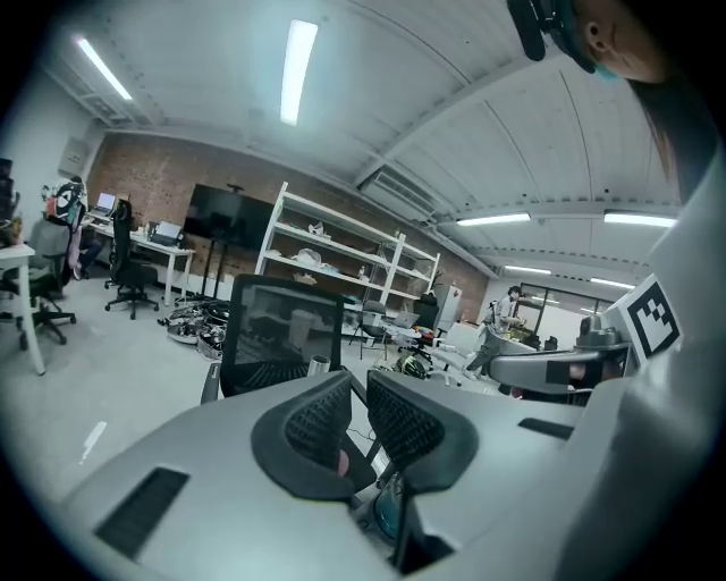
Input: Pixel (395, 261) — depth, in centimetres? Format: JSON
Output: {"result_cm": 302.0}
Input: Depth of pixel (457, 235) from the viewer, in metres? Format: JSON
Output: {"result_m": 4.462}
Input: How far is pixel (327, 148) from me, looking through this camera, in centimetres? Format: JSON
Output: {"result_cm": 241.2}
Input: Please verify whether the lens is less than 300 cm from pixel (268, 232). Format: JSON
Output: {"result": true}
